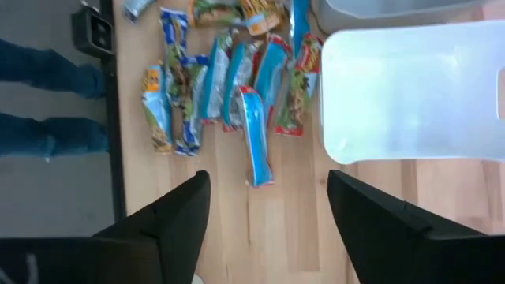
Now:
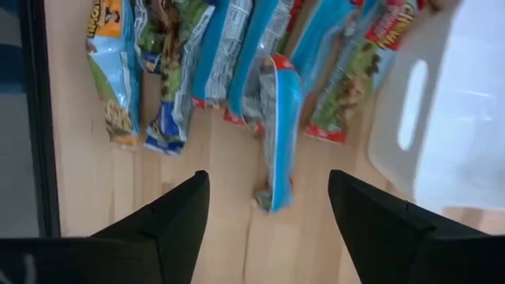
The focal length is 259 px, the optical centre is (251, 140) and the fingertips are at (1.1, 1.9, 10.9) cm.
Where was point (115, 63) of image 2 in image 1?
[156, 105]
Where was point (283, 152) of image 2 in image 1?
[256, 142]
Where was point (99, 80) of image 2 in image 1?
[148, 115]
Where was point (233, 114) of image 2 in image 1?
[226, 125]
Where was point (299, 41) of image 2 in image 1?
[257, 76]
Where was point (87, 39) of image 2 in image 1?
[141, 93]
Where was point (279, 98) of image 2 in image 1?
[247, 109]
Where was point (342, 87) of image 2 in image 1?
[289, 99]
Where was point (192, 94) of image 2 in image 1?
[200, 116]
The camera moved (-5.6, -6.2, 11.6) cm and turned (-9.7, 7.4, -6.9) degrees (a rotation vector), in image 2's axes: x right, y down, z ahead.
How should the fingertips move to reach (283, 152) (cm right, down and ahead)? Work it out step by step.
Match in image 1: (256, 142)
Lens distortion: small
With the camera's turn undone = (256, 142) rotated by (9.7, -7.4, 6.9) degrees = (225, 96)
Shift in x = 225 - 283 = -58 px
Pixels from centre = 225 - 251 = -26 px
Depth = (focal length · move right - pixels from centre · move ahead) / shift = (259 · (-5.6) - (-26) · 11.6) / (-58) = (-1450.4 - (-301.6)) / (-58) = -1148.8 / (-58) = 19.8 cm
Right of the camera = (x - centre x) · depth / focal length = (283 - 251) · 19.8 / 259 = 2.4 cm
Down from the camera = (y - centre y) · depth / focal length = (152 - 140) · 19.8 / 259 = 0.9 cm
Offset = (right, down, depth) - fingertips = (2.4, 0.9, 19.8) - (1.1, 1.9, 10.9) = (1.3, -1.0, 8.9) cm
Between the fingers? no
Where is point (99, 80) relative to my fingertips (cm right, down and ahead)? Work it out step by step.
Match in image 1: (148, 115)
Lens distortion: small
With the camera's turn undone = (148, 115) rotated by (9.7, -7.4, 6.9) degrees = (109, 51)
Shift in y = 51 - 80 = -29 px
Pixels from centre = 51 - 140 = -89 px
Depth = (focal length · move down - pixels from centre · move ahead) / shift = (259 · (-6.2) - (-89) · 11.6) / (-29) = (-1605.8 - (-1032.4)) / (-29) = -573.4 / (-29) = 19.8 cm
Right of the camera ≈ -11.8 cm
Down from the camera ≈ -4.7 cm
Offset = (right, down, depth) - fingertips = (-11.8, -4.7, 19.8) - (1.1, 1.9, 10.9) = (-12.9, -6.6, 8.9) cm
Between the fingers? no
